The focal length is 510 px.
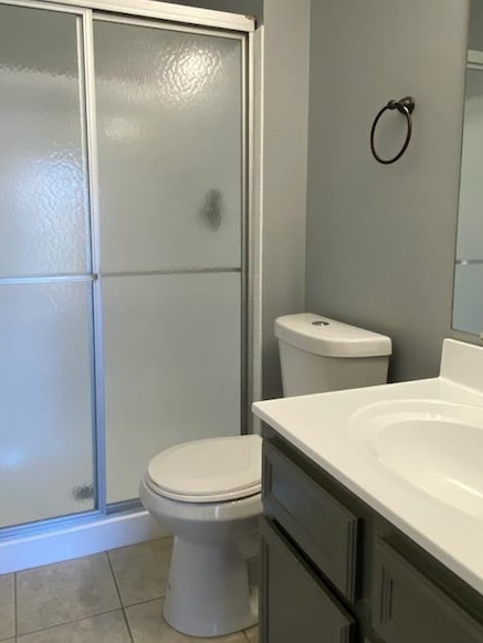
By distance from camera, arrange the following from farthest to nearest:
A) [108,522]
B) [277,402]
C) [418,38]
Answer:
[108,522], [418,38], [277,402]

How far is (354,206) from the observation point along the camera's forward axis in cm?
171

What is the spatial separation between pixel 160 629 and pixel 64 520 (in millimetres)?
586

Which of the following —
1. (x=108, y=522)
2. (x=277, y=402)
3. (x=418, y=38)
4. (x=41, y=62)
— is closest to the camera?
(x=277, y=402)

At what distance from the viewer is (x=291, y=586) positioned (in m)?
1.07

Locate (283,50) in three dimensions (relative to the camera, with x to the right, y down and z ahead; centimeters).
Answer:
(16, -102, 188)

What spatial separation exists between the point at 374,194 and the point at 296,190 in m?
0.45

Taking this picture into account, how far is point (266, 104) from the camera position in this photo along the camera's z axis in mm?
1911

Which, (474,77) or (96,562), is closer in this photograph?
(474,77)

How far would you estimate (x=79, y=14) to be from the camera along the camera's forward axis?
1707mm

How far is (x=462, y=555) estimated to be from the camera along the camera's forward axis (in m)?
0.65

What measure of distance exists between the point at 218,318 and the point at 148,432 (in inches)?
21.2

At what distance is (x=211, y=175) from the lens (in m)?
2.02

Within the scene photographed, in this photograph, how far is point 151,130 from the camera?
74.7 inches

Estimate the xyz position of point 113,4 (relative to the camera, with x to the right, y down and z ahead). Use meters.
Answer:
(-0.45, -1.12, 1.73)

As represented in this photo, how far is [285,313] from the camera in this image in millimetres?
2081

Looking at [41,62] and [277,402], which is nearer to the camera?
[277,402]

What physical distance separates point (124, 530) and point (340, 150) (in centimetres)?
166

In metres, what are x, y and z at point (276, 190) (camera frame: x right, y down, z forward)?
(0.14, -0.51, 1.97)

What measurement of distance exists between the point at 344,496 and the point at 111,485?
1.40 meters

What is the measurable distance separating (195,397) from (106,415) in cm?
36

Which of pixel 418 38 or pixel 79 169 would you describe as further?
pixel 79 169

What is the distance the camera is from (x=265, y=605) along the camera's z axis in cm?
120
